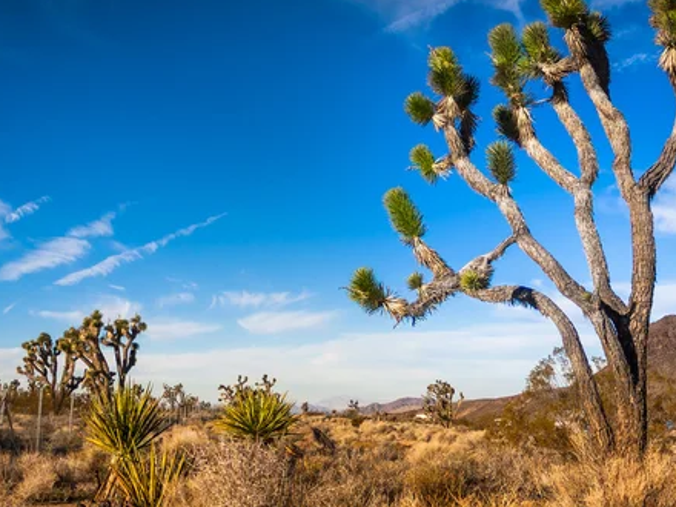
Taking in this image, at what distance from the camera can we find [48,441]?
75.4ft

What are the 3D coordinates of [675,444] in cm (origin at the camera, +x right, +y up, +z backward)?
(850, -481, -1619)

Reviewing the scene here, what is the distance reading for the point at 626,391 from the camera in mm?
9738

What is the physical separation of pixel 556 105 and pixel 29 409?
39.9 m

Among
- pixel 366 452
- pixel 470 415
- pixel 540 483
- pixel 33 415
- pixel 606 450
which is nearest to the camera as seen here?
pixel 540 483

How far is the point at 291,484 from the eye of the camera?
6.72 m

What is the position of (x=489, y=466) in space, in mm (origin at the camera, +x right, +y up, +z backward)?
(2308, -3243, -9771)

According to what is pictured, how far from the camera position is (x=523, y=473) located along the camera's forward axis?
9.63 meters

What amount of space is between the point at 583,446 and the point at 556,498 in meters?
1.21

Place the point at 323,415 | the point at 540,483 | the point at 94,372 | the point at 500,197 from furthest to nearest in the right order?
the point at 323,415
the point at 94,372
the point at 500,197
the point at 540,483

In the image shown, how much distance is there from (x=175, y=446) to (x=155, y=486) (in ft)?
28.8

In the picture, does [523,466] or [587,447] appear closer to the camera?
[587,447]

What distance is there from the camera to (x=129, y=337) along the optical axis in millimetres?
30185

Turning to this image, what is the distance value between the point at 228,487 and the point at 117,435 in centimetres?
471

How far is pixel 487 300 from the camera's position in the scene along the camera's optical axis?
11224mm

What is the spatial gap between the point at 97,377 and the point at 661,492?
27.3m

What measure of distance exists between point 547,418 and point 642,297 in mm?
7504

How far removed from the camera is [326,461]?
44.3 feet

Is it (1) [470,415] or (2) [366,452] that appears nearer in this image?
(2) [366,452]

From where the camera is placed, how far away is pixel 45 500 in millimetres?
11853

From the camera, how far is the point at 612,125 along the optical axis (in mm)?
10794

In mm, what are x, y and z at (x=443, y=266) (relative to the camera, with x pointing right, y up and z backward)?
(1987, -242, -11980)

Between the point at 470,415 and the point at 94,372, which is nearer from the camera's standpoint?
the point at 94,372
